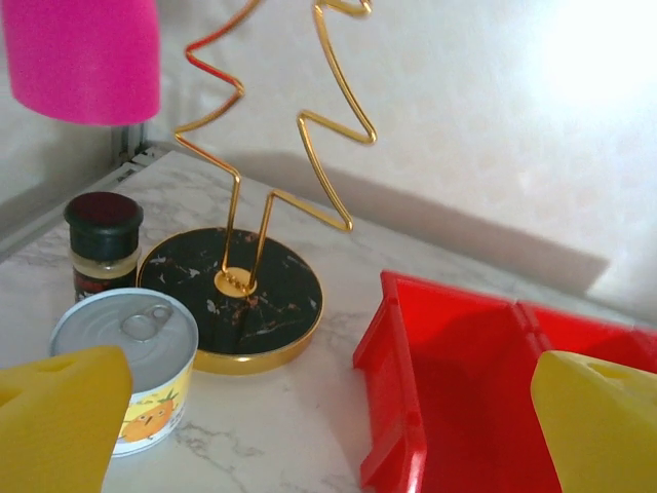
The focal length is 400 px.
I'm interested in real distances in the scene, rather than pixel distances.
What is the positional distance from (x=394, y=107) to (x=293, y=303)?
26.4cm

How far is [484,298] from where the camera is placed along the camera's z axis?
324 mm

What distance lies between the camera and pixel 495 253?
536 millimetres

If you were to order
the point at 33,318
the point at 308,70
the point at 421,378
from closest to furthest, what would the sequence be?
the point at 33,318 < the point at 421,378 < the point at 308,70

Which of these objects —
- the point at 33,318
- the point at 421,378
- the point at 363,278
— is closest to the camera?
the point at 33,318

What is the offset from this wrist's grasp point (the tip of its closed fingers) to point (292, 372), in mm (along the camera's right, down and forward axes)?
(-28, 68, 214)

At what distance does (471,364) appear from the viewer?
0.355m

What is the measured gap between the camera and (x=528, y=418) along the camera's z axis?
10.91 inches

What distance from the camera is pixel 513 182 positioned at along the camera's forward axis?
0.480 metres

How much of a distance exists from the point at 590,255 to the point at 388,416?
1.321 ft

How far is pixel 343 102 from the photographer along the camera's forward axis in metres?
0.472

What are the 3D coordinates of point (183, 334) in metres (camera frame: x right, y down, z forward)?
(-0.084, 0.053, 0.235)

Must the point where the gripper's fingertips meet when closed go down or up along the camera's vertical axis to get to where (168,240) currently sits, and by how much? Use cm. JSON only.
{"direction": "up", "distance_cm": 3.3}

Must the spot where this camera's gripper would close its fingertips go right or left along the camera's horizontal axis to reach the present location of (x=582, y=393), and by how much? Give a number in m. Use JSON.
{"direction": "right", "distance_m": 0.048}

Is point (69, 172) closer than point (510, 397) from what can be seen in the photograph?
No

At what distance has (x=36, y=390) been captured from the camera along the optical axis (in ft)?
0.230

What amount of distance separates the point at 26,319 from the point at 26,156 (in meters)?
0.204

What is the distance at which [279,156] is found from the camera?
52.4cm

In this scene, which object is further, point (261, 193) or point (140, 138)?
point (140, 138)

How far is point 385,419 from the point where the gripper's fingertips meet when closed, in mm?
192

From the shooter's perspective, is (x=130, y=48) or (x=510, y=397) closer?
(x=130, y=48)

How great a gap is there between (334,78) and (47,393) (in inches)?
17.64

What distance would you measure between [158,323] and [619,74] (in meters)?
0.479

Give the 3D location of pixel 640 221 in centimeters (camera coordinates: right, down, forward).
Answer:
(37.5, -2.8, 47.7)

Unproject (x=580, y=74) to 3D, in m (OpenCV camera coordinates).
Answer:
(0.260, -0.174, 0.407)

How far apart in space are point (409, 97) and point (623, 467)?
1.437ft

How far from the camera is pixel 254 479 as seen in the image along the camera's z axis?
9.49 inches
